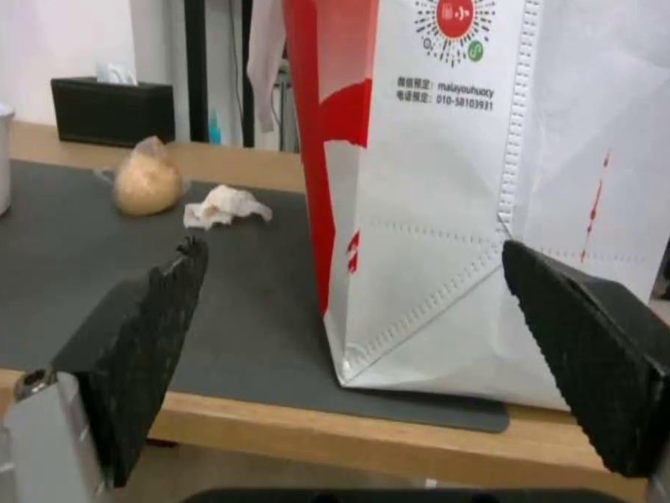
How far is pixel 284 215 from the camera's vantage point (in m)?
0.527

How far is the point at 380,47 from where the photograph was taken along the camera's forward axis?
0.216 metres

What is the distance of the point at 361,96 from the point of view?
224mm

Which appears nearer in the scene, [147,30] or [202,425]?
[202,425]

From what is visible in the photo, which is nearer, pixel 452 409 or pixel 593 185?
pixel 593 185

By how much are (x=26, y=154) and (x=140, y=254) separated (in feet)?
1.596

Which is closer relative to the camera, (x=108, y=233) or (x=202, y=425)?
(x=202, y=425)

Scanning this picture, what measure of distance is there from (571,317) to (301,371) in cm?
22.0

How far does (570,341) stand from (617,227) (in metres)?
0.192

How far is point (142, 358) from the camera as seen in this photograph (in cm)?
8.6

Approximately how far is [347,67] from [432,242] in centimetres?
10.0

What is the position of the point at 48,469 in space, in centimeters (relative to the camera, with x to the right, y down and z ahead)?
(-4.9, 2.8, 6.0)

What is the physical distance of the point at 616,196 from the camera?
231 mm

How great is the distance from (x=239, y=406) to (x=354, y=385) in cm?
8.4

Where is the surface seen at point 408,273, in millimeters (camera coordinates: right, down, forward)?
(50, 11, 246)

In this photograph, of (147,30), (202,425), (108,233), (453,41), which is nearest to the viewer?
(453,41)

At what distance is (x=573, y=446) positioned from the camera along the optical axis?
26.9 cm

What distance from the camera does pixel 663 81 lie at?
0.699 feet

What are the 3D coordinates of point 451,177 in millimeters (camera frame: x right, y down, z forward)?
(73, -35, 228)

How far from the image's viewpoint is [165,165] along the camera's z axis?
49.3cm

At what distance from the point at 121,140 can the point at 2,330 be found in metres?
0.581

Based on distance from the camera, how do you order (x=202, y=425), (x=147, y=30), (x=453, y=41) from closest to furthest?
(x=453, y=41), (x=202, y=425), (x=147, y=30)

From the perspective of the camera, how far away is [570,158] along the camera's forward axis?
0.223 m
